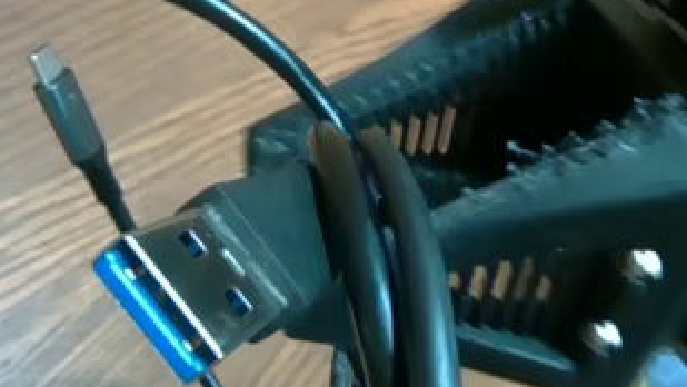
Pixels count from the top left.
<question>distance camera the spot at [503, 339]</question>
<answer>Around 13.8 centimetres.</answer>
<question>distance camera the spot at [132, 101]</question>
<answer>Around 49.9 centimetres.</answer>
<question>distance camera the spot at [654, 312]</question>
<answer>Around 12.8 centimetres.</answer>
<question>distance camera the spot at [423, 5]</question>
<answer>Around 74.3 centimetres.</answer>
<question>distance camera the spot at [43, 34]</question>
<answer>Around 49.0 centimetres.</answer>
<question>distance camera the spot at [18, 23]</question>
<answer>Around 48.4 centimetres.</answer>
